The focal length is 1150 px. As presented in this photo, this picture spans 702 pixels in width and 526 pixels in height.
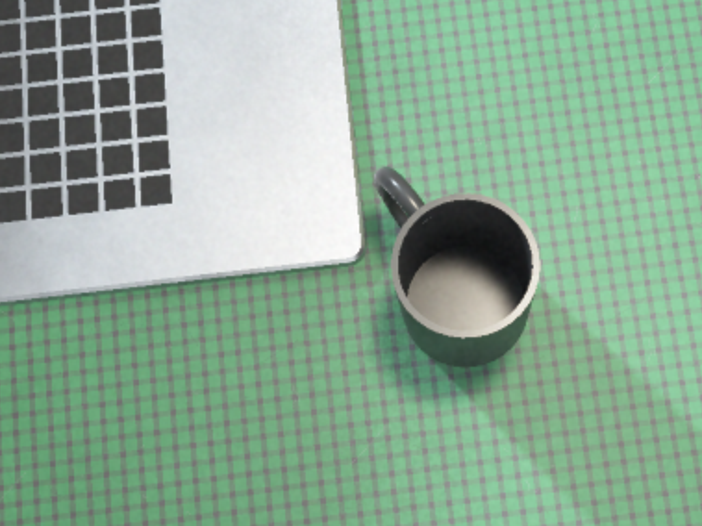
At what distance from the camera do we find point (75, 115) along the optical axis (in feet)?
2.045

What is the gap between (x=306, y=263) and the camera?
1.943 ft

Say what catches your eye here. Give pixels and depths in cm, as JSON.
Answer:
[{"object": "mug", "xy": [460, 271], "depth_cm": 59.1}, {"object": "laptop", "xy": [2, 62], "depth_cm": 63.3}]

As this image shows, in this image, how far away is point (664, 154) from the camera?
0.599 meters

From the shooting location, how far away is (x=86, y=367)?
1.976ft

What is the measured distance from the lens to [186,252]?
599mm

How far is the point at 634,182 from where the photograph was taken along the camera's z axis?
597mm

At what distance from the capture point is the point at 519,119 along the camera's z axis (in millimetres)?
612
